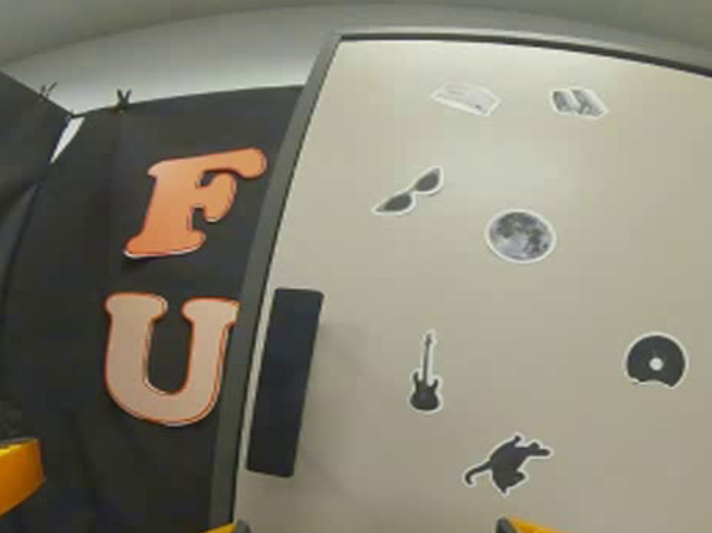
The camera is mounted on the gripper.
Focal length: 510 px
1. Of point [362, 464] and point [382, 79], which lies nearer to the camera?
point [362, 464]
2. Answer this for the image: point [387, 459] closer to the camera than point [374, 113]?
yes
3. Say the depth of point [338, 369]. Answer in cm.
32
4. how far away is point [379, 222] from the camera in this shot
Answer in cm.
36
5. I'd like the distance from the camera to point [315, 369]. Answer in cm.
32
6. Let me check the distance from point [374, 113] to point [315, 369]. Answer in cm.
24
